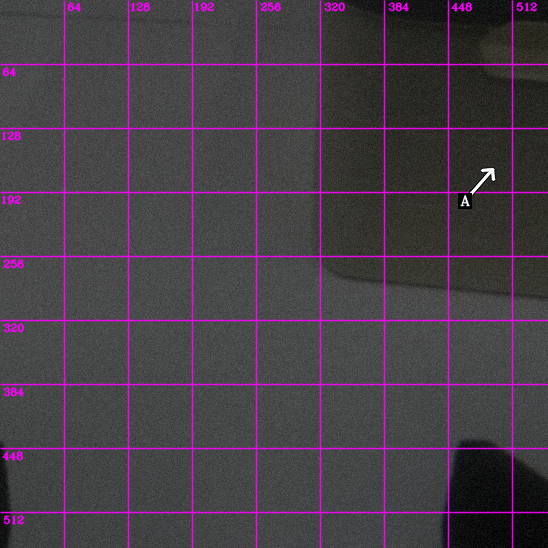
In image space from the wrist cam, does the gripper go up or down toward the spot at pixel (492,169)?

Judging by the wrist camera, the tool tip reaches alignment with the spot at pixel (492,169) by moving up.

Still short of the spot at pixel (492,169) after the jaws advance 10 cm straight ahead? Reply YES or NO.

YES

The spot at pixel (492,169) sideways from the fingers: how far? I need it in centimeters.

Lining my fingers up with the spot at pixel (492,169) takes a sideways move of 14 cm right.

